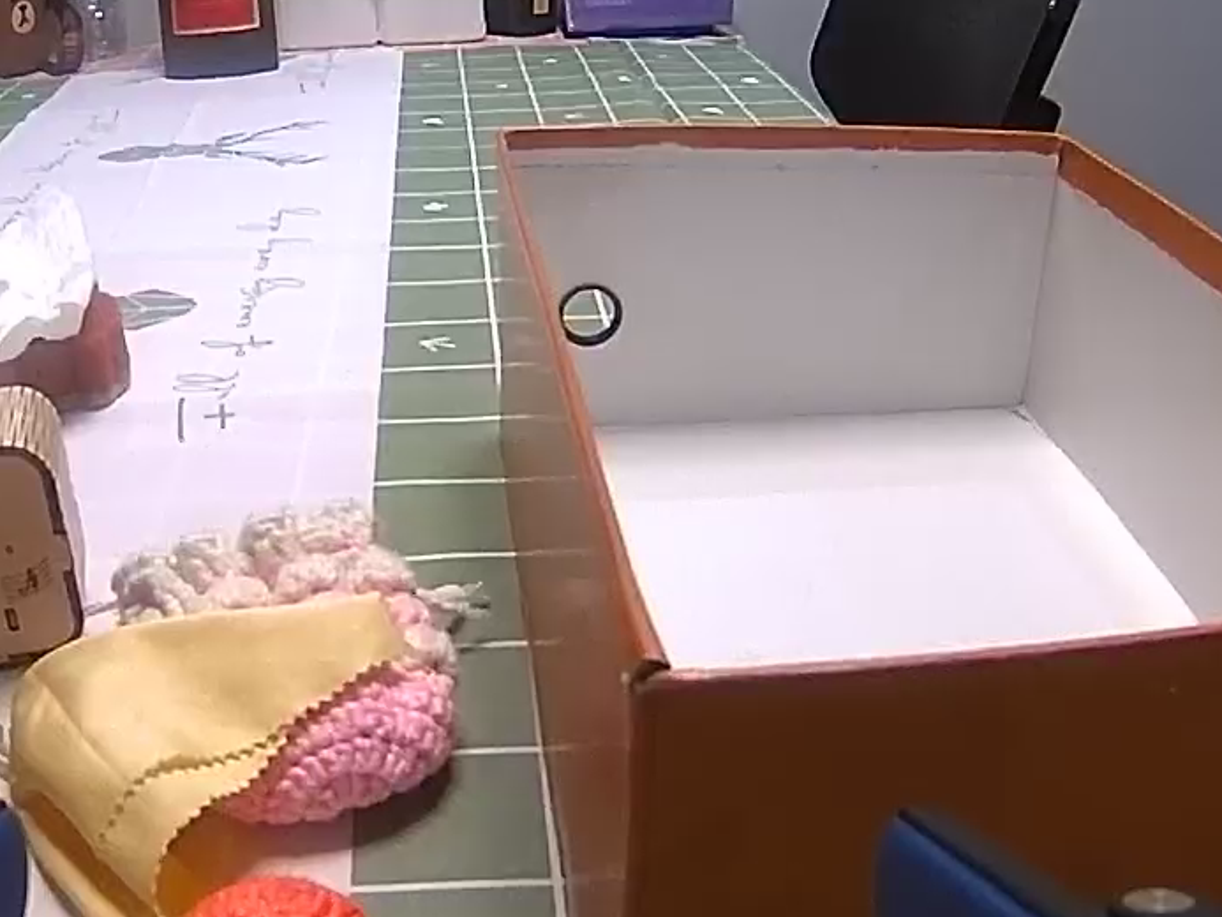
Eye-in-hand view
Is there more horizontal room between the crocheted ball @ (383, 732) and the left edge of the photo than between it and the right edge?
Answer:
no
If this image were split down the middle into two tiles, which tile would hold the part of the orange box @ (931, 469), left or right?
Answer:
right
